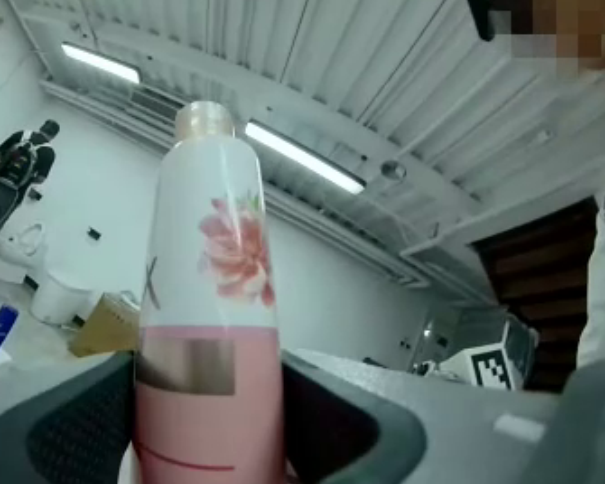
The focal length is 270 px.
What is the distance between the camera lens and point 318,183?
10.999 ft

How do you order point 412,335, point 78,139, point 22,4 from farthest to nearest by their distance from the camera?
point 412,335, point 78,139, point 22,4

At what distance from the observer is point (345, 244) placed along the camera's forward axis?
12.361 ft

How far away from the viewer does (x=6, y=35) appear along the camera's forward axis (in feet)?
4.843

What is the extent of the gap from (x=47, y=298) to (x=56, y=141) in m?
2.523

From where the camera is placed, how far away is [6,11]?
4.247ft

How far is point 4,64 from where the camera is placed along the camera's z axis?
5.481 feet

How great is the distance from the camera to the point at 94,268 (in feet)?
8.741

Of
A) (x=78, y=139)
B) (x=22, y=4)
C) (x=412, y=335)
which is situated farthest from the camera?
(x=412, y=335)

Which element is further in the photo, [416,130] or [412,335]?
[412,335]

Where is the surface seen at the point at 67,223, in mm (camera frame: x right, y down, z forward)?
(-2951, -201, 2604)

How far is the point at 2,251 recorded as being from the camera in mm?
1719

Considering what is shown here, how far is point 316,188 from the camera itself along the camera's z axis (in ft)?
11.396

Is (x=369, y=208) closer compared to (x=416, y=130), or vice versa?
(x=416, y=130)

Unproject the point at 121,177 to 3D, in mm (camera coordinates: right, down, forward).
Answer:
(-2349, -856, 2989)

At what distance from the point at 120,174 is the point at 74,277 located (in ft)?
4.987

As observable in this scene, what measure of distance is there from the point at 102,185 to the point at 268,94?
2.529m

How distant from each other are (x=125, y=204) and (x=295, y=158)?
2.265 metres

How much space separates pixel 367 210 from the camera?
3.490 m

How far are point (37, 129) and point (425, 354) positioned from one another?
264.99 inches

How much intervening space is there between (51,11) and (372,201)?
4293mm

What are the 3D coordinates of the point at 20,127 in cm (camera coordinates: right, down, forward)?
(-411.0, -175.7, 241.1)

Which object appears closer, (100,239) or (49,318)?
(49,318)
